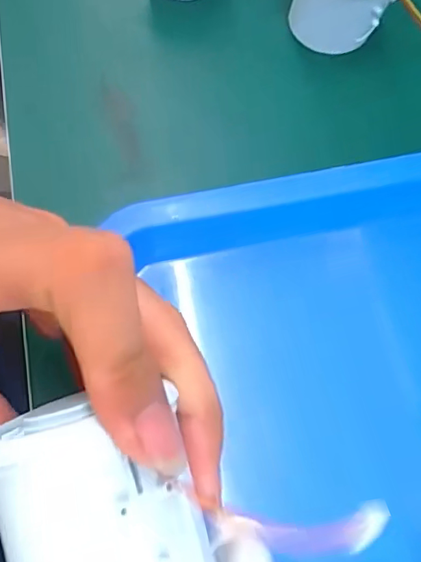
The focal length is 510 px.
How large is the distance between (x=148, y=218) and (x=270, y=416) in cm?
12.7

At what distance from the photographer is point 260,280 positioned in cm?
27.9

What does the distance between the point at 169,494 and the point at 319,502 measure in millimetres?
176

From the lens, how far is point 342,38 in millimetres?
309

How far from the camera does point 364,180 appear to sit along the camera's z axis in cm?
26.1

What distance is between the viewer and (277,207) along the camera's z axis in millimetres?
256

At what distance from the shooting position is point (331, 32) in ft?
1.01

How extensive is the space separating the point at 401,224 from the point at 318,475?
0.442 ft

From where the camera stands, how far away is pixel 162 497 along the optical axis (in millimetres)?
130

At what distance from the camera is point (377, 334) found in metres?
0.29

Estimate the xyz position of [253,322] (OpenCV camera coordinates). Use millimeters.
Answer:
(20, 19, 286)

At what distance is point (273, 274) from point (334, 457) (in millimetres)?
97

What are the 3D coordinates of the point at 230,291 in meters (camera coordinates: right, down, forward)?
(0.008, 0.003, 0.280)

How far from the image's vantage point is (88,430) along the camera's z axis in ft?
0.40

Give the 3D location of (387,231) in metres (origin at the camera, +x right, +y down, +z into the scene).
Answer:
(0.087, -0.028, 0.276)

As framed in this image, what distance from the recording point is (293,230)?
268 millimetres
